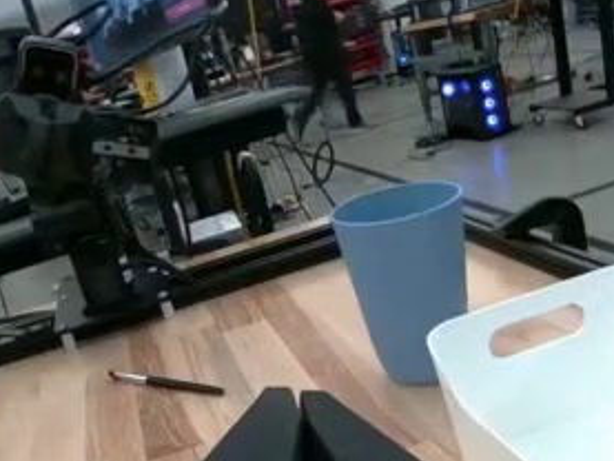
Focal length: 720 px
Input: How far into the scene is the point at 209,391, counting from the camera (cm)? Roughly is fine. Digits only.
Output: 55
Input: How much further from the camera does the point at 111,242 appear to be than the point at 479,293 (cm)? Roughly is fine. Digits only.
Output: 11
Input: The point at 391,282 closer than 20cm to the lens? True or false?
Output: False
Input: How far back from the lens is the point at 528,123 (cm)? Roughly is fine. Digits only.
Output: 526
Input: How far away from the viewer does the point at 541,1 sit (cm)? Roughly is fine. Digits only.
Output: 510
